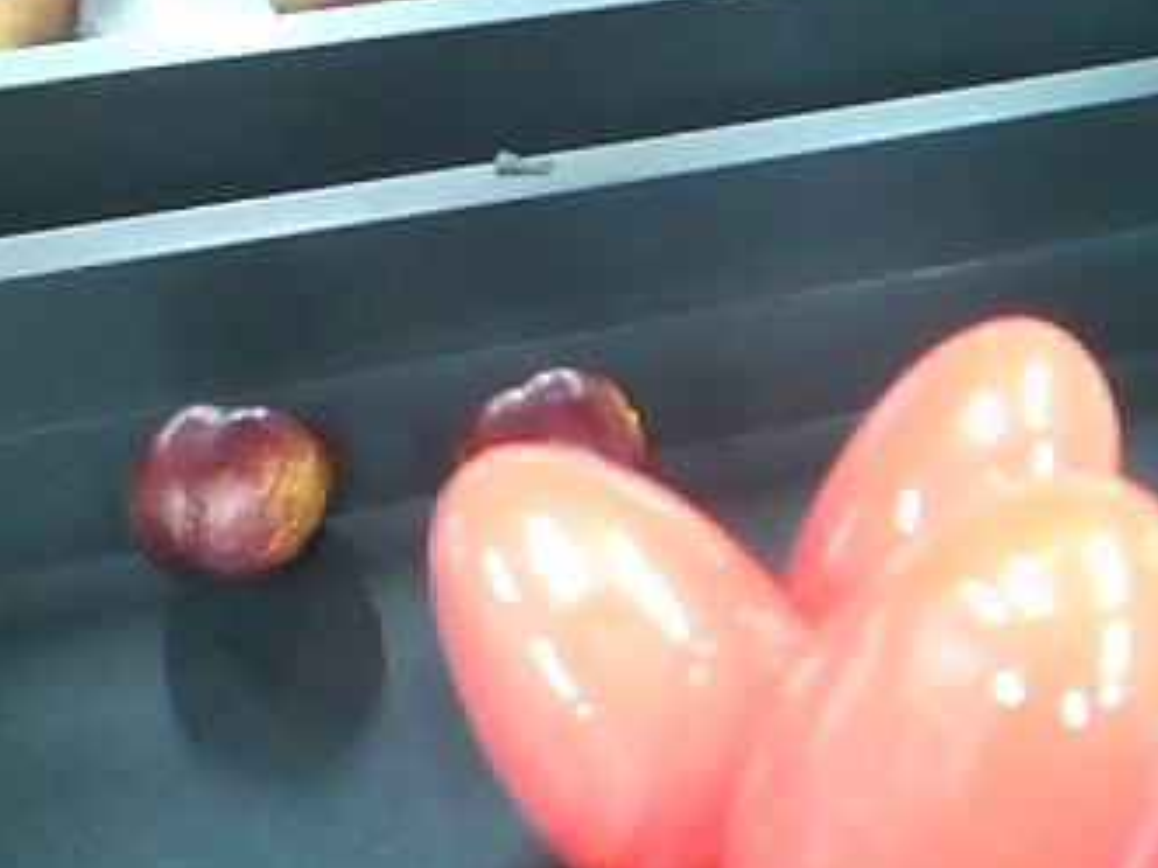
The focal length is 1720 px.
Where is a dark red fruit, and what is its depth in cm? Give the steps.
Pixel: (229, 498)
Opposite edges: (224, 579), (236, 408)
Apparent span = √((236 - 224)² + (579 - 408)²) = 171 px
Real span ≈ 5.6 cm
Depth = focal length × real span / apparent span = 1720 × 5.6 / 171 = 56.3 cm
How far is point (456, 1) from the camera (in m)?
0.72
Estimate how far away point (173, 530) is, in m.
0.56
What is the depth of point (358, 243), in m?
0.63
